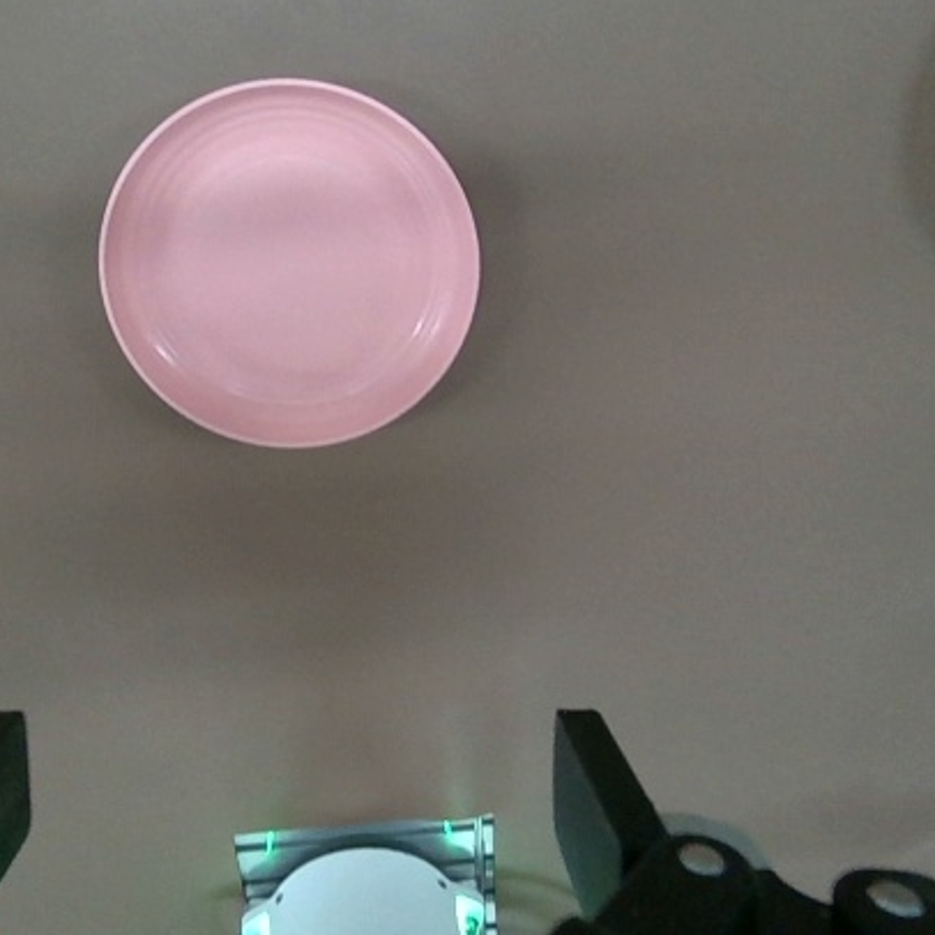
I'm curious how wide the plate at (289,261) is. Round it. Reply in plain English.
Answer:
Approximately 20 cm.
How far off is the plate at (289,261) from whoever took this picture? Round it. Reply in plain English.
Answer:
I'd estimate 49 cm.
